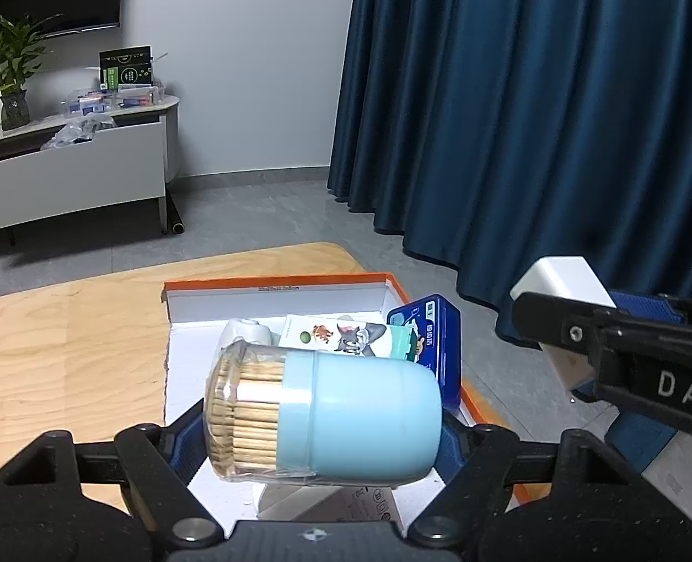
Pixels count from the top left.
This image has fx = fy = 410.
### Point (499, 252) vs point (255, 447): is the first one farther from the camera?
Yes.

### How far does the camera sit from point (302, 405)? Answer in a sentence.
The distance between the camera and point (302, 405) comes out to 11.3 centimeters.

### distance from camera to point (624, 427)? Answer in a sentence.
From the viewpoint of this photo, point (624, 427) is 74.5 centimeters away.

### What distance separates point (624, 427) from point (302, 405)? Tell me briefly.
The distance of point (624, 427) from point (302, 405) is about 95.5 centimeters.

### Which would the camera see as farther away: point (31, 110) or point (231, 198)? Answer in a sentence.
Of point (31, 110) and point (231, 198), the one sitting further away is point (231, 198).

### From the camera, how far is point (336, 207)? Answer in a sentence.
From where the picture was taken, point (336, 207) is about 170.5 centimeters away.

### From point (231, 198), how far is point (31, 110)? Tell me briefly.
Straight-line distance, point (231, 198) to point (31, 110): 92.2 centimeters.

